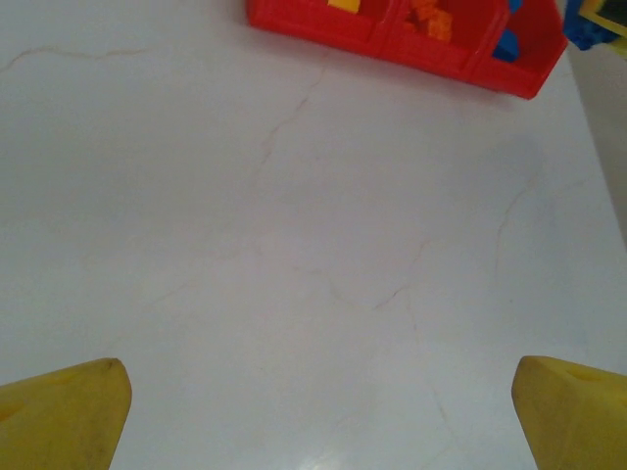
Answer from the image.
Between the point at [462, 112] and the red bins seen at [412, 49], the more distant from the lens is the point at [462, 112].
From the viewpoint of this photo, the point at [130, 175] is 24.1 cm away.
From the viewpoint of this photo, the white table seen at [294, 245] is 28.8 cm away.
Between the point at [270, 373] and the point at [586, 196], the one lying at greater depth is the point at [586, 196].
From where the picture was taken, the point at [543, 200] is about 47.6 cm away.
